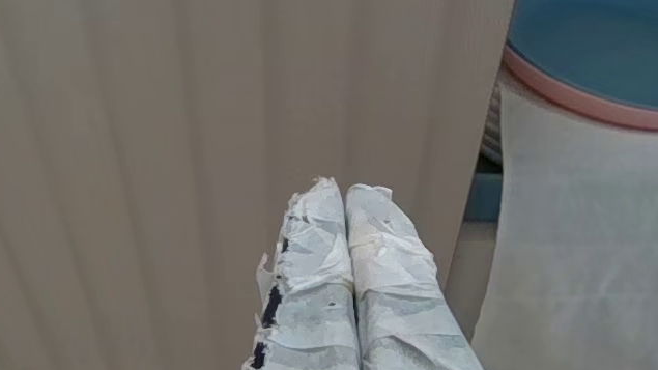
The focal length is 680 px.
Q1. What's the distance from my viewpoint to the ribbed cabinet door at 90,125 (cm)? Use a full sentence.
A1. The ribbed cabinet door at 90,125 has a depth from the camera of 37.0 centimeters.

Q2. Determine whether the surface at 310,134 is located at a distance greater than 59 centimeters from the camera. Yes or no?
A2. no

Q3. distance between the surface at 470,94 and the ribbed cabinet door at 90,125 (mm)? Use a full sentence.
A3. The Euclidean distance from the surface at 470,94 to the ribbed cabinet door at 90,125 measures 207 millimeters.

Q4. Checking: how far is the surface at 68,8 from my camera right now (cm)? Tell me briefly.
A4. The surface at 68,8 is at a depth of 32.6 centimeters.

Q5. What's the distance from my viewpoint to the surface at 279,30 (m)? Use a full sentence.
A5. From the lens, the surface at 279,30 is about 0.337 meters away.

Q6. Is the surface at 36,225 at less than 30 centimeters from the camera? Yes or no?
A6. no

